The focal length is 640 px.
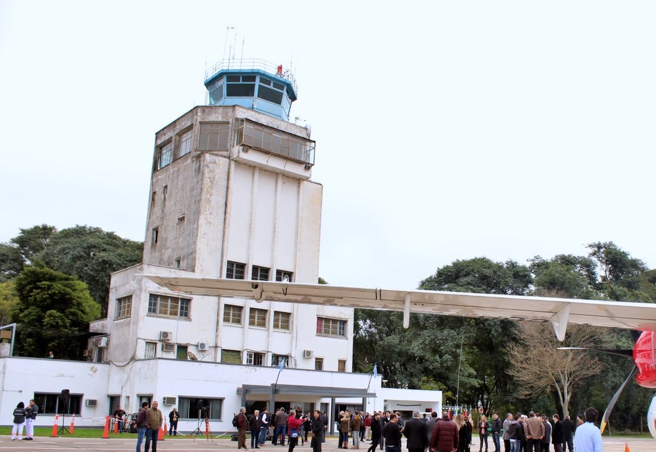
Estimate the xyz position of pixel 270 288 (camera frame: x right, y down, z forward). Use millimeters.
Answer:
(-1123, 1212, 12344)

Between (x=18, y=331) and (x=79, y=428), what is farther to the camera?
(x=18, y=331)

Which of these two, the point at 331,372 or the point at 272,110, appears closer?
the point at 331,372

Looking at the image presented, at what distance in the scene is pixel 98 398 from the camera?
35312mm

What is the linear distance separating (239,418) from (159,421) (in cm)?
656

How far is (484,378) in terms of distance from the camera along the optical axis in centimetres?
5778

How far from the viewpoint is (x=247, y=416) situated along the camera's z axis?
30500mm

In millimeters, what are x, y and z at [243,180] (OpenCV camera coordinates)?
(-5398, -2888, 40844)

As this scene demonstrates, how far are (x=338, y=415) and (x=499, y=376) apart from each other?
2084 centimetres

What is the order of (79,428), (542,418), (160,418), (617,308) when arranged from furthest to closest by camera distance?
(79,428)
(542,418)
(160,418)
(617,308)

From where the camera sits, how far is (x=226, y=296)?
1322 cm

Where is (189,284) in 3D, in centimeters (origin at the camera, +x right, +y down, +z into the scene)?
(-284, 120, 1305)

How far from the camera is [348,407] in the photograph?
3994cm

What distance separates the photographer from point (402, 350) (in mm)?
59250

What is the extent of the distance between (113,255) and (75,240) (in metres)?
5.64

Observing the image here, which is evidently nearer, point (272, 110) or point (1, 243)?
point (272, 110)

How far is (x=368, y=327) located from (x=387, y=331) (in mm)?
2057

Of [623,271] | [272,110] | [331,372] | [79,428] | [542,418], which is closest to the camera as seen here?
[542,418]

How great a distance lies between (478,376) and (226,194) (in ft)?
104

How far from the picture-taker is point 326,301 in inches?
510

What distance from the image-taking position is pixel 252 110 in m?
42.4

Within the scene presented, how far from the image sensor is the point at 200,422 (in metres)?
33.1

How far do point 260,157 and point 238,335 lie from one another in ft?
37.3
